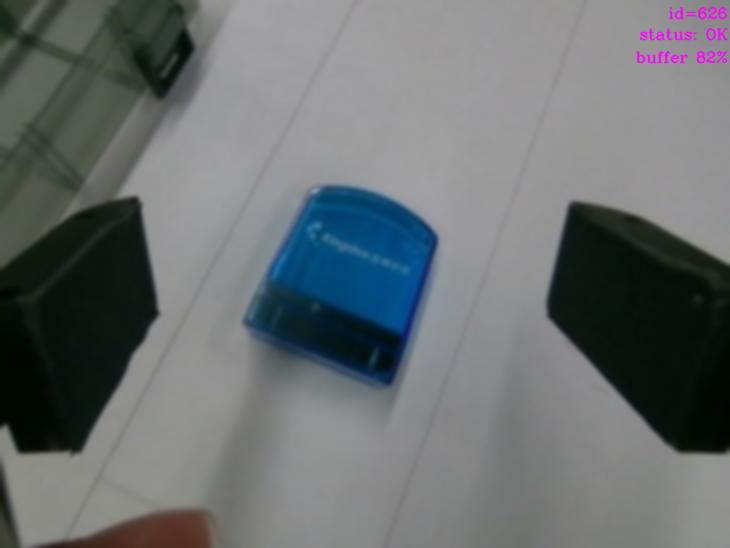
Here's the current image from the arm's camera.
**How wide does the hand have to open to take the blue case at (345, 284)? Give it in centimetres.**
5 centimetres

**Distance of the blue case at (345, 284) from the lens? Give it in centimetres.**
16 centimetres

